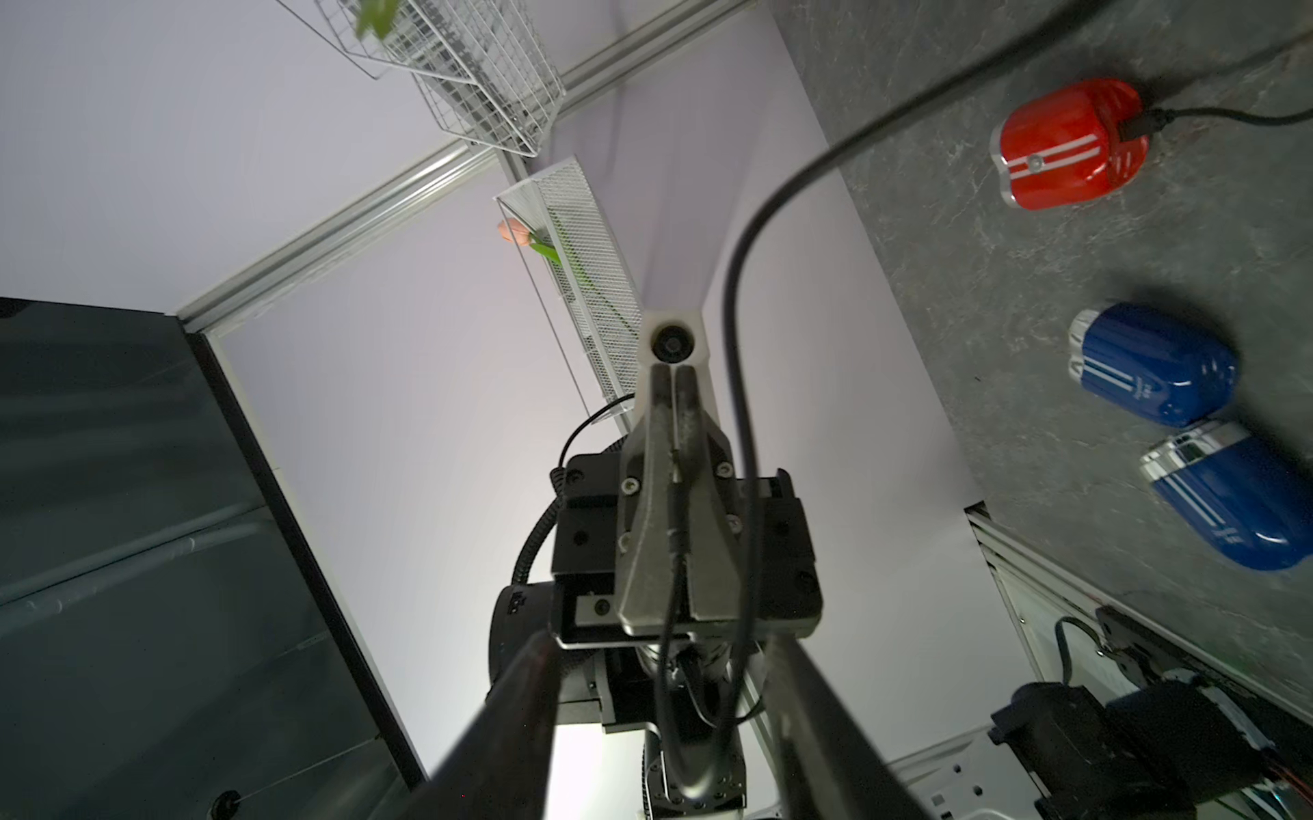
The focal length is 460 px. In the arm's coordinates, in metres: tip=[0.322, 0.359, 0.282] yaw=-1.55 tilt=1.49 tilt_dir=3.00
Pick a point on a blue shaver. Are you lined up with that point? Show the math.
Blue shaver: at (1151, 363)
Going straight down, the gripper lands at: (760, 619)
Offset right in the picture ≈ 0.093 m
Offset up in the picture ≈ -0.164 m (measured parallel to the ground, though from here the point appears above the landing spot)
Picture right, in the arm's axes = (cos(yaw), sin(yaw)) = (cos(-1.55), sin(-1.55)) = (0.021, -1.000)
Picture up, in the arm's axes = (-sin(yaw), cos(yaw)) = (1.000, 0.021)
Move = offset right × picture right + offset up × picture up = 0.093 × (0.021, -1.000) + (-0.164) × (1.000, 0.021) = (-0.162, -0.096) m
Goal = tip + move = (0.322, 0.359) + (-0.162, -0.096) = (0.160, 0.263) m
Distance to move = √((-0.162)² + (-0.096)²) = 0.188 m
Lined up (within 0.02 m)? 0.188 ≥ 0.02, so no
